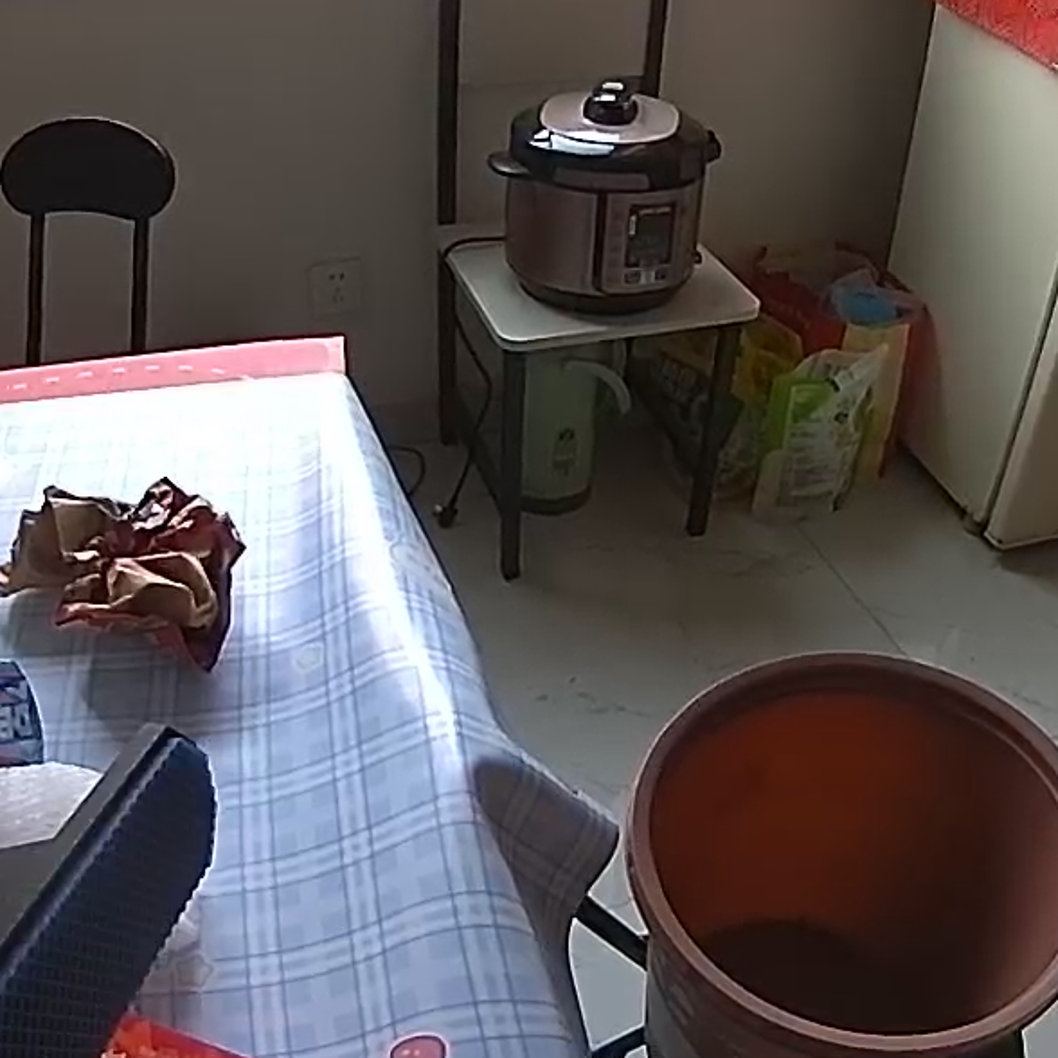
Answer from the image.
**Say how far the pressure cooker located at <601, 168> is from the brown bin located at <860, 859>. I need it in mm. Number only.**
930

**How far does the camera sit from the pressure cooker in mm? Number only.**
1366

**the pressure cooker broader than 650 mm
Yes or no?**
no

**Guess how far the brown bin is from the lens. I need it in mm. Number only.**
687

